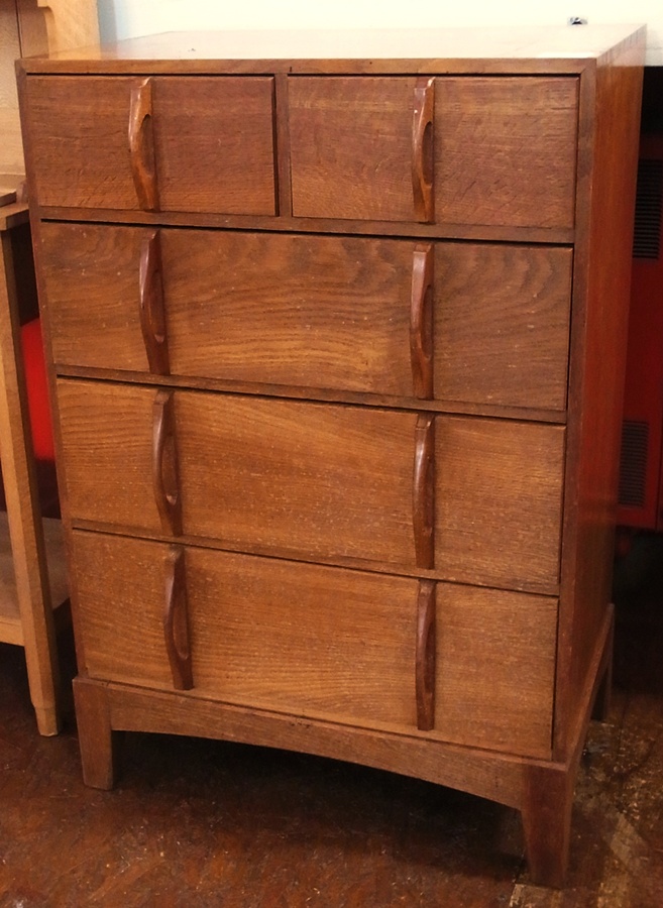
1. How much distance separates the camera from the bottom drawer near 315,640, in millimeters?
2455mm
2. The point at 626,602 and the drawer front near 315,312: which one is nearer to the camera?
the drawer front near 315,312
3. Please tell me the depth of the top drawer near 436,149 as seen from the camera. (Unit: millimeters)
2158mm
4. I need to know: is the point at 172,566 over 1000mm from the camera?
yes
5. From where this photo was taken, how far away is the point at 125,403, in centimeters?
243.1cm
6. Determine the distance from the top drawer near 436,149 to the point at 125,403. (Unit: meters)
0.571m
